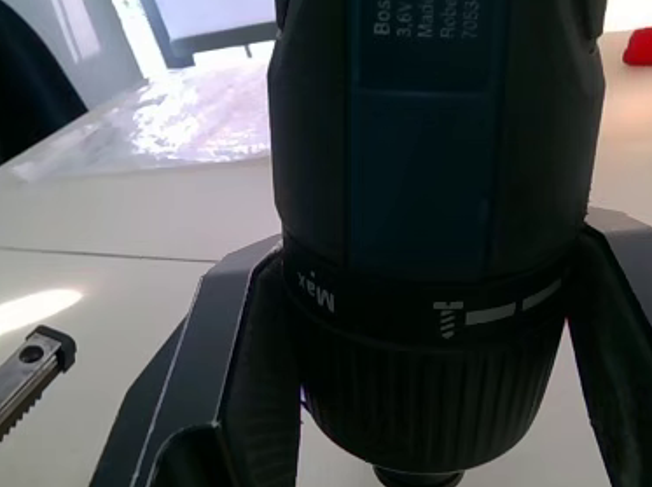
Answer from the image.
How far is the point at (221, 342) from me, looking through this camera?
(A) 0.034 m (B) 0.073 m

(B) 0.073 m

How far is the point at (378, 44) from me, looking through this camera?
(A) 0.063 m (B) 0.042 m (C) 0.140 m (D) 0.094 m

(A) 0.063 m

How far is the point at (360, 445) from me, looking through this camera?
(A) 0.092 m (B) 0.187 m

(A) 0.092 m

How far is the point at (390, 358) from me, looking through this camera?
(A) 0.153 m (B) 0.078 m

(B) 0.078 m

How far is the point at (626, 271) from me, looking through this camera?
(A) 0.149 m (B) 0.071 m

(B) 0.071 m

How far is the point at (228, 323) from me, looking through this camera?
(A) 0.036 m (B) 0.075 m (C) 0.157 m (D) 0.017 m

(B) 0.075 m

